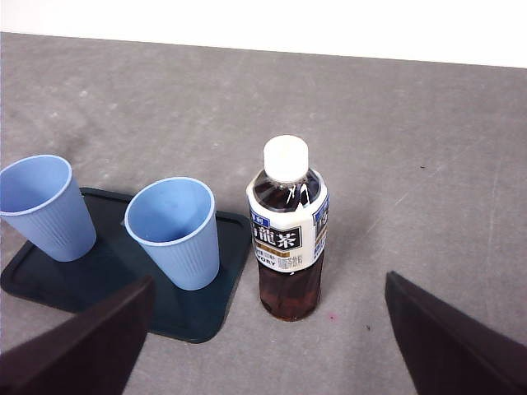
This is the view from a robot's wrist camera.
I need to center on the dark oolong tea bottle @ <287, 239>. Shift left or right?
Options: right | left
right
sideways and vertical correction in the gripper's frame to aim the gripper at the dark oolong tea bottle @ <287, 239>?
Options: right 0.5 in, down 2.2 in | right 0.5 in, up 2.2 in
right 0.5 in, down 2.2 in
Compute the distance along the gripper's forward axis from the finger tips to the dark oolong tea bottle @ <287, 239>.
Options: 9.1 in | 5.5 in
5.5 in
